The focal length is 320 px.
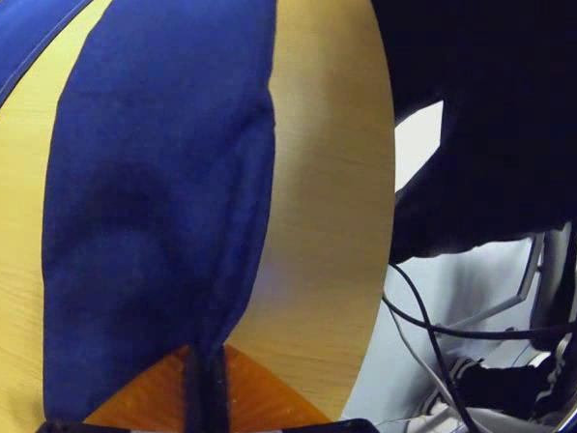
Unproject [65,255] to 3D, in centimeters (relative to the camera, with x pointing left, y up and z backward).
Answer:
(10.7, -2.3, -12.1)

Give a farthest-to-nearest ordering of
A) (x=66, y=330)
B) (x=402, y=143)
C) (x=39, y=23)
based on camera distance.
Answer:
1. (x=402, y=143)
2. (x=39, y=23)
3. (x=66, y=330)

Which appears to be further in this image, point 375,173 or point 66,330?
point 375,173

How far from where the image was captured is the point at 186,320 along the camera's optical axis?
128 millimetres

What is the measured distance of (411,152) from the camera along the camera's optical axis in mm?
1058

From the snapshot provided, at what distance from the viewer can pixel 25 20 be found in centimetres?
15.5

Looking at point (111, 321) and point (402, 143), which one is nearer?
point (111, 321)

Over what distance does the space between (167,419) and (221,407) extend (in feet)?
0.06

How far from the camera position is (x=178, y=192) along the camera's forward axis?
139 millimetres

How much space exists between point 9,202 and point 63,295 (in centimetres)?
7.6

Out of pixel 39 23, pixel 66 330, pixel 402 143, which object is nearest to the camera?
pixel 66 330

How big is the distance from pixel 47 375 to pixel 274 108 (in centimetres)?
21.0

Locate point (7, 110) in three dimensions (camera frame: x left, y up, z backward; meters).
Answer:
(0.189, 0.088, -0.136)

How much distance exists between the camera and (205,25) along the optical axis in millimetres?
168

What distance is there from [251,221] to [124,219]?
0.06m

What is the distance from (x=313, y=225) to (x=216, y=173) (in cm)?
5.6

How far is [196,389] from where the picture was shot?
0.09 meters

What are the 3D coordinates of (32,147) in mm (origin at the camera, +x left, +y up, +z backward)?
(151, 49, -134)

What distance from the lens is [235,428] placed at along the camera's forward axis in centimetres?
6.8

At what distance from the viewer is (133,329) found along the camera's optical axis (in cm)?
12.0

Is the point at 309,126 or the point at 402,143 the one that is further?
the point at 402,143

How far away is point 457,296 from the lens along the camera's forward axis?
3.350ft

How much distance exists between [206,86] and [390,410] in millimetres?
1238
